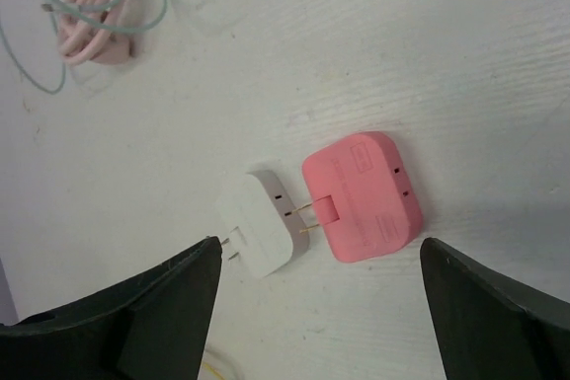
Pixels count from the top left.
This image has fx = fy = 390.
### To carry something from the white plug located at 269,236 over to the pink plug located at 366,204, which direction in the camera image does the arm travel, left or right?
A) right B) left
A) right

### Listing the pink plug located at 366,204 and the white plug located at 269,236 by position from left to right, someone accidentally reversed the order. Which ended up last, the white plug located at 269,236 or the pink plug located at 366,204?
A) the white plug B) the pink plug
A) the white plug

